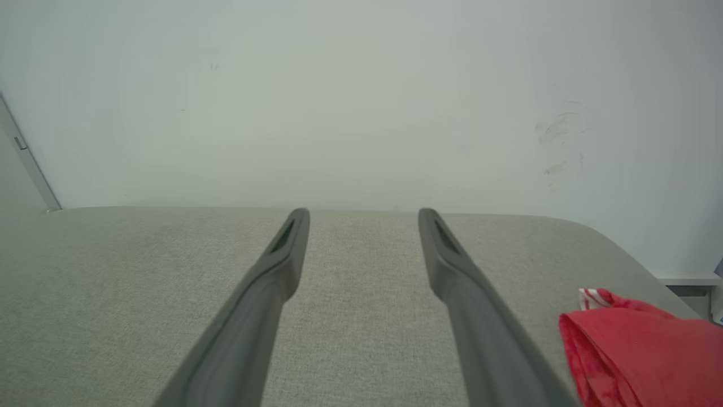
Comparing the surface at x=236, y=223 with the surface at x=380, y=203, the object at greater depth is the surface at x=380, y=203.
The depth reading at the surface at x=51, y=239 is 43.4 cm.
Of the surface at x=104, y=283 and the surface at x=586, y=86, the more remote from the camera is the surface at x=586, y=86.
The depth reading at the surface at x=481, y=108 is 57.9 cm.
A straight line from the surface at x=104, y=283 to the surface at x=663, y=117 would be 100.3 cm long.
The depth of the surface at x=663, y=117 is 53.9 cm.
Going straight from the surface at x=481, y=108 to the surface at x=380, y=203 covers 30.9 cm.
